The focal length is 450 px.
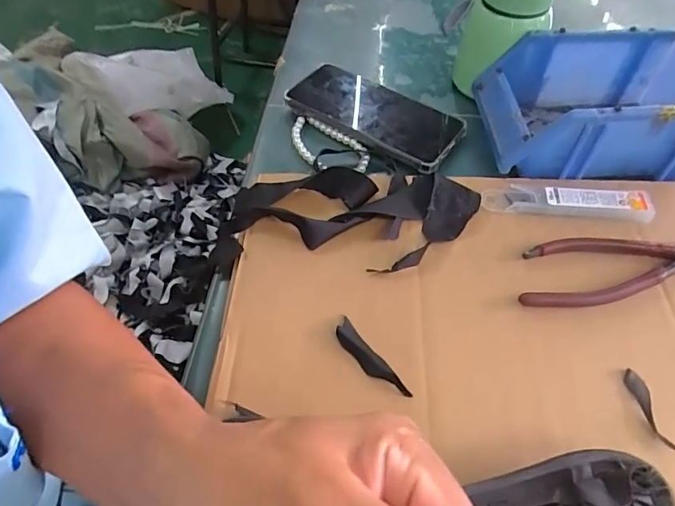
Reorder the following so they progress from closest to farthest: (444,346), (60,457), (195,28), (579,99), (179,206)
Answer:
(60,457) < (444,346) < (579,99) < (179,206) < (195,28)

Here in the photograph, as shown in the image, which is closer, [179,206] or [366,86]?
[366,86]

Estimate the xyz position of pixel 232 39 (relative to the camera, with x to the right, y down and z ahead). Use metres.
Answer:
(-0.497, -1.020, 2.146)

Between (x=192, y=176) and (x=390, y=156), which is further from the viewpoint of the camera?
(x=192, y=176)

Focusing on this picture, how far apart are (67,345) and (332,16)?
51.9 centimetres

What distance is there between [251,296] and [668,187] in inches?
13.50

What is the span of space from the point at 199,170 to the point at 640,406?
1279mm

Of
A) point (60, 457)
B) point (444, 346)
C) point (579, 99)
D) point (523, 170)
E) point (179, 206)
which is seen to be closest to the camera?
point (60, 457)

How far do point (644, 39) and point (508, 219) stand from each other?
0.744 ft

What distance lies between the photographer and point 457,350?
0.297 metres

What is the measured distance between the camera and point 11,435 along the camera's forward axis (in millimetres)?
179

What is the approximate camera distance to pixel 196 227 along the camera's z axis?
1176mm

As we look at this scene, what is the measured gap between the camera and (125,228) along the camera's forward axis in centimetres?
115.4

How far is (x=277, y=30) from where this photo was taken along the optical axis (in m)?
1.994

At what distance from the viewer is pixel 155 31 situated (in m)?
2.262

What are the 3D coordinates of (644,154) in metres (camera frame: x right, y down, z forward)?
(0.250, -0.081, 0.362)

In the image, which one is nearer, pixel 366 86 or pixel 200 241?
pixel 366 86

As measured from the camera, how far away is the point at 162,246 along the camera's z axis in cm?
112.5

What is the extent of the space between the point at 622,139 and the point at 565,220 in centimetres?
8.2

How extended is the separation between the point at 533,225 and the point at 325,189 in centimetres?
16.2

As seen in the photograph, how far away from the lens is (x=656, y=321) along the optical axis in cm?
29.2

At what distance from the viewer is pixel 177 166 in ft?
4.279

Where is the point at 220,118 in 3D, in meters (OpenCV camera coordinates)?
(-0.421, -0.484, 1.625)
